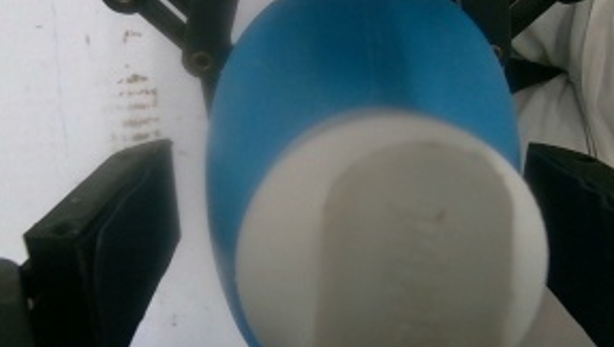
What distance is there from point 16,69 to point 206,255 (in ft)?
0.689

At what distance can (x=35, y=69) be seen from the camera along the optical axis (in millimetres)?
357

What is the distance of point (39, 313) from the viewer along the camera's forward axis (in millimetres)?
85

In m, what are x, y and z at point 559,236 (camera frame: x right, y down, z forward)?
(0.057, 0.014, 0.106)

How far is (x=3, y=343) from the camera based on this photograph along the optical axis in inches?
2.65

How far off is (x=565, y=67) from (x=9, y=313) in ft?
1.892

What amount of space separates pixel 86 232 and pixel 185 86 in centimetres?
28.8

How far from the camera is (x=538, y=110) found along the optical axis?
0.506 meters

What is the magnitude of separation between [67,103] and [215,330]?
0.219 meters

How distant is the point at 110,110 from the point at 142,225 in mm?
287

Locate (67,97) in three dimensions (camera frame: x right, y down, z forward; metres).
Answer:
(-0.189, -0.060, 0.360)

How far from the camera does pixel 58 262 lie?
0.082m

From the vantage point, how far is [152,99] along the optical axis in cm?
35.9

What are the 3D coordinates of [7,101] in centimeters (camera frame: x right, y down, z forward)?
(-23.8, -5.7, 36.2)

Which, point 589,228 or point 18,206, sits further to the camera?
point 18,206

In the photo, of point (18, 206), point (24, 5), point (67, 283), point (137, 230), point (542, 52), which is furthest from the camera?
point (542, 52)

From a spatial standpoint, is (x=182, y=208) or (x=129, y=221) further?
(x=182, y=208)

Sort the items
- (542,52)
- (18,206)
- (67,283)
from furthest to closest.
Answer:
(542,52)
(18,206)
(67,283)

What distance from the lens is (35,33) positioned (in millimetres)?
352

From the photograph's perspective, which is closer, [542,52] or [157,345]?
[157,345]

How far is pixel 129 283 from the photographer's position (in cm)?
10.0

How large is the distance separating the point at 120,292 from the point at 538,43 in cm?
51.8

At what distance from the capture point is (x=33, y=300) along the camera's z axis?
84mm
